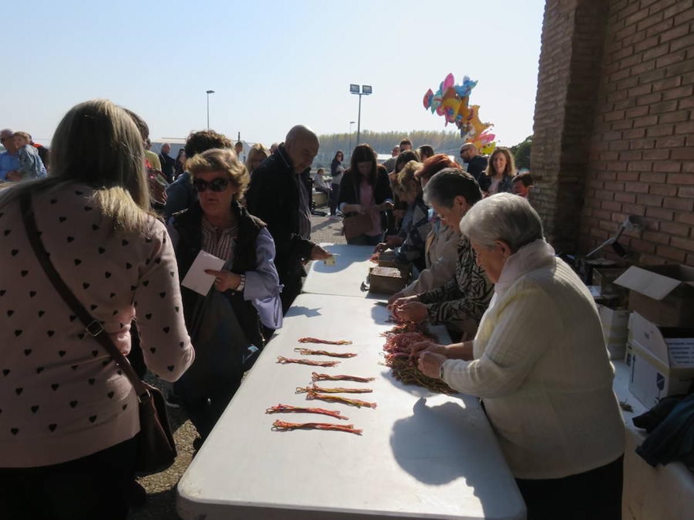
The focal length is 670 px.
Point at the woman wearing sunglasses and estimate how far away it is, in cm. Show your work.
Pixel: (230, 288)
Opposite edges: (203, 439), (226, 150)
Size in the image = √((226 - 203)² + (439 - 150)²) = 290 px
Physical size ≈ 104.4 cm
Distance from the camera = focal length · physical size / size in the image = 670 · 104.4 / 290 = 241.2 cm
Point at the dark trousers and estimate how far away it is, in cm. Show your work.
Pixel: (209, 387)
Opposite edges: (193, 425), (229, 345)
Size in the image = √((229 - 193)² + (425 - 345)²) = 88 px
Physical size ≈ 32.3 cm
Distance from the camera = focal length · physical size / size in the image = 670 · 32.3 / 88 = 245.9 cm
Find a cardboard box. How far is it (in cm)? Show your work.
Pixel: (615, 330)
Opposite edges: (611, 308), (619, 358)
Size in the image = √((619 - 611)² + (358 - 308)²) = 51 px
Physical size ≈ 18.6 cm
Distance from the camera = focal length · physical size / size in the image = 670 · 18.6 / 51 = 244.4 cm
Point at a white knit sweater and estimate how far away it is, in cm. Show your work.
Pixel: (543, 374)
Opposite edges: (520, 251), (564, 475)
Size in the image = √((564 - 520)² + (475 - 251)²) = 228 px
Physical size ≈ 59.9 cm
Distance from the camera = focal length · physical size / size in the image = 670 · 59.9 / 228 = 176.0 cm
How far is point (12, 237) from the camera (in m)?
1.48
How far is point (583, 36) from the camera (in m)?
3.58
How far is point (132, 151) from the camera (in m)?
1.59
